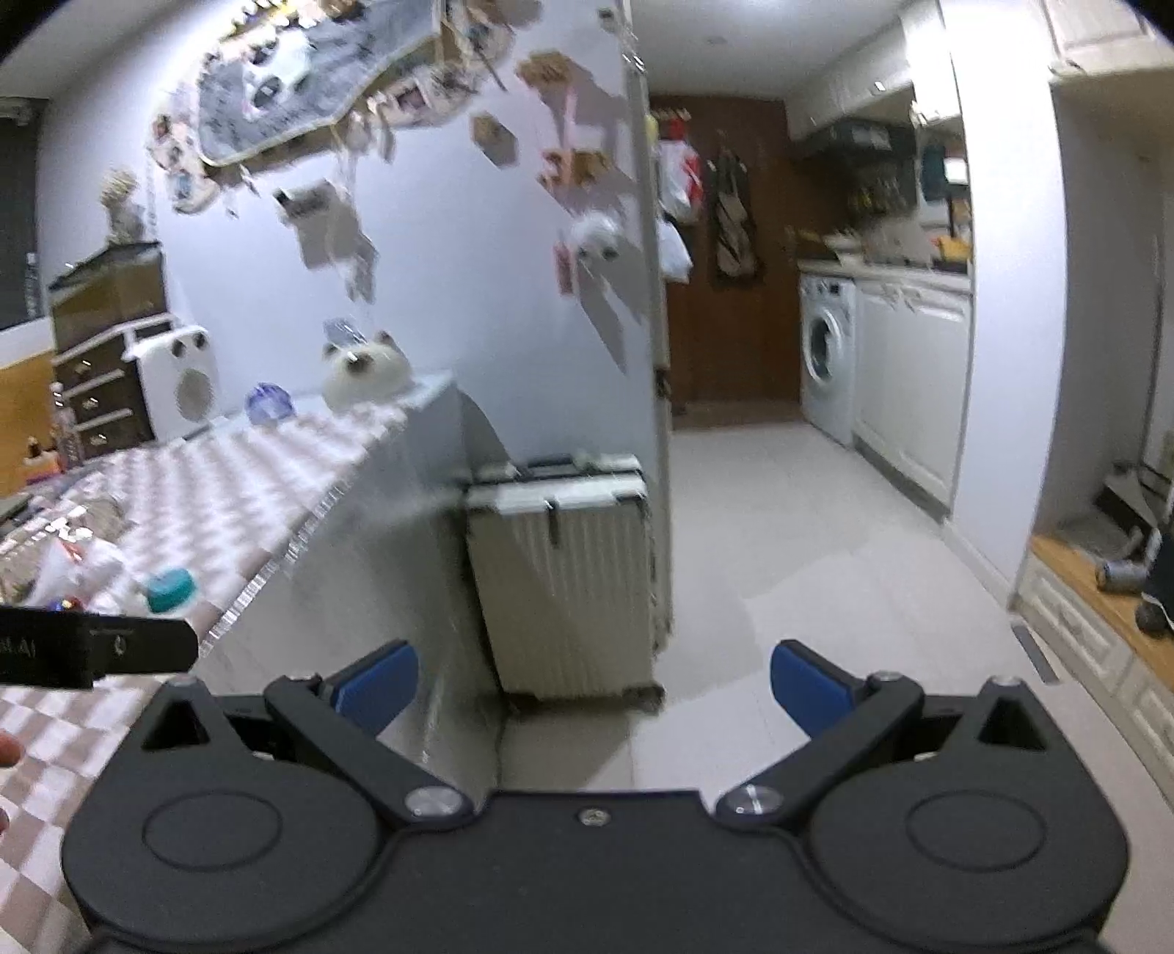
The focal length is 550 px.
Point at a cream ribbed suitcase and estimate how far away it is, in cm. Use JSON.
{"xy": [560, 544], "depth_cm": 100.3}
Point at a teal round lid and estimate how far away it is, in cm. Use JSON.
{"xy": [173, 588], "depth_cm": 33.4}
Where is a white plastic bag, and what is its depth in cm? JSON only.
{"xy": [682, 260], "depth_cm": 242.5}
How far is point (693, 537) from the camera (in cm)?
189.5
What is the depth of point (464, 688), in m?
0.921
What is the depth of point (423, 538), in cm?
79.3
